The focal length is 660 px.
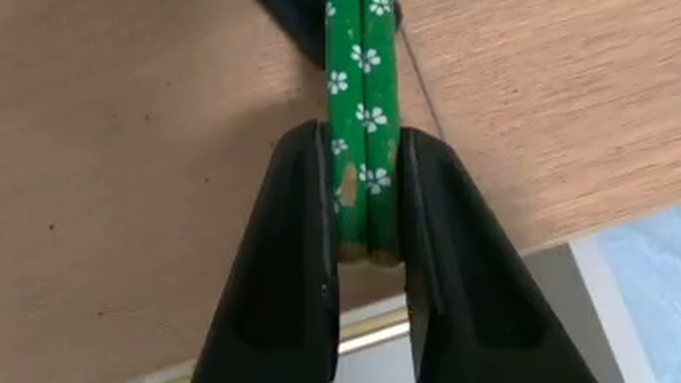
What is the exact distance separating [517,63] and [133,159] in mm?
92

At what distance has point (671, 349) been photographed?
0.887 meters

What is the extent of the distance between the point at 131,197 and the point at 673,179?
12.0cm

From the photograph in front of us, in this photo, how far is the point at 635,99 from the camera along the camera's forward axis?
0.152 meters

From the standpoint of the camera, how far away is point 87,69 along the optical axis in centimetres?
15.9

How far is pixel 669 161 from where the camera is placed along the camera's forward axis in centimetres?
14.8

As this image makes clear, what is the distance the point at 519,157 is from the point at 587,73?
2.6 cm

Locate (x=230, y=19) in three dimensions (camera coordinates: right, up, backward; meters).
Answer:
(-0.027, 0.042, -0.160)

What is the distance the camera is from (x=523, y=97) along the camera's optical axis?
15.4 centimetres

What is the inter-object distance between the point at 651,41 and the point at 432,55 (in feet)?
0.164

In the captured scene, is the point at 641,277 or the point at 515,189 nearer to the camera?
the point at 515,189

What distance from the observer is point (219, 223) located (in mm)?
149

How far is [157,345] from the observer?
0.143 metres

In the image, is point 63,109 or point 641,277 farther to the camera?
point 641,277

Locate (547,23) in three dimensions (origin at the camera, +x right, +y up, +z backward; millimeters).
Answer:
(49, 40, -158)

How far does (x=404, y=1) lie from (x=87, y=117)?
81mm

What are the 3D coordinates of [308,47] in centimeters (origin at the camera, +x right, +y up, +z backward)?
(-0.8, 3.4, -15.5)

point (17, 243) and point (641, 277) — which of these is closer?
point (17, 243)

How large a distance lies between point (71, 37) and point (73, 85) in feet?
0.042

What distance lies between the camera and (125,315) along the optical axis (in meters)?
0.145

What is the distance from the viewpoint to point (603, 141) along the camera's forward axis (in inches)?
5.91
